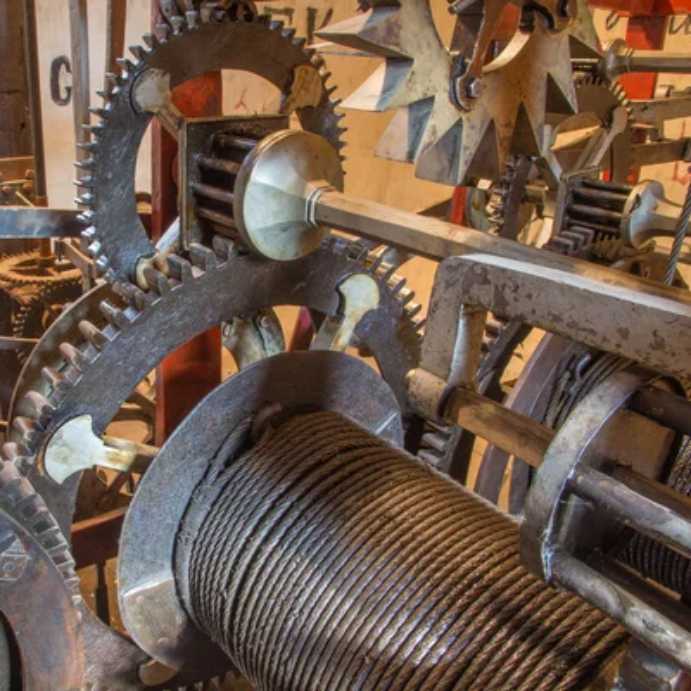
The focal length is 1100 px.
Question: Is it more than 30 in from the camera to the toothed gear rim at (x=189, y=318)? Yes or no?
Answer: yes

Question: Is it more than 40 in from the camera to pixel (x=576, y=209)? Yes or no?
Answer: yes

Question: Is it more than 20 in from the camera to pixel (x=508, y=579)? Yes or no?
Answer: yes

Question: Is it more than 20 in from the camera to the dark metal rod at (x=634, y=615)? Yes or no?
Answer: yes

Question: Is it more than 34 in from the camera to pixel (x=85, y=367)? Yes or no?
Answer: yes

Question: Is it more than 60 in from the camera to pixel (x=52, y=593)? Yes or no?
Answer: no

